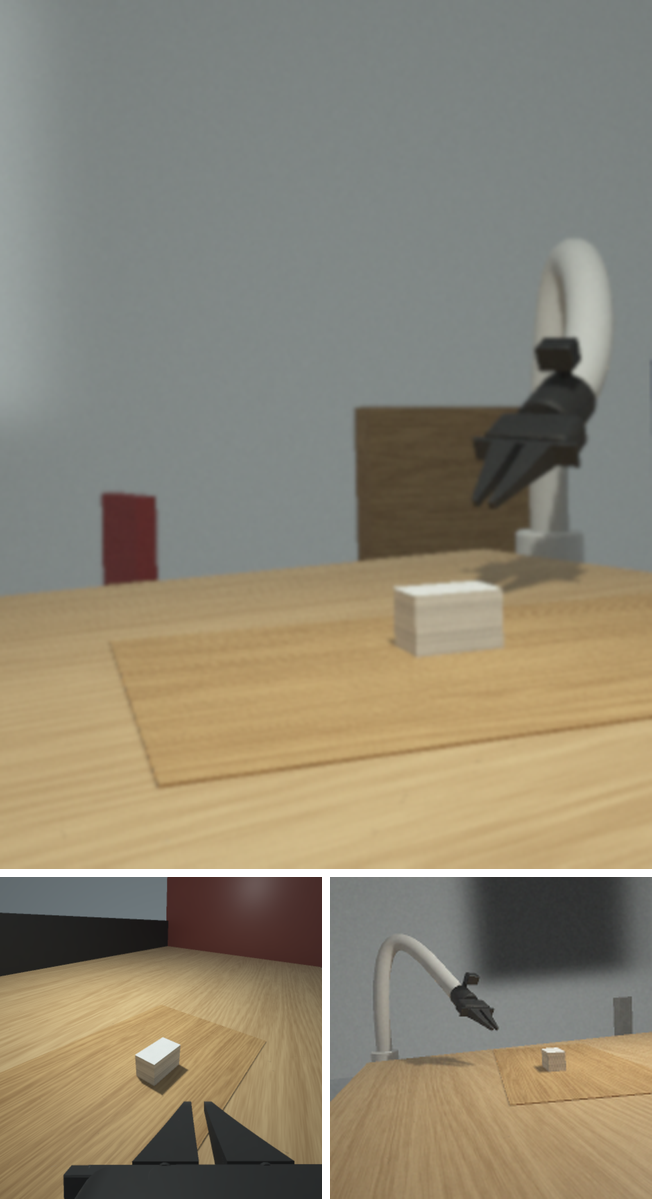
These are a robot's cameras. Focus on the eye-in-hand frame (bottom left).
Determine the left-right offset of the block from the fingertips. (Unit: cm)
Answer: left 4.9 cm
In the direction the fingers point, how far is the block ahead of the jaws, in cm?
Answer: 12.2 cm
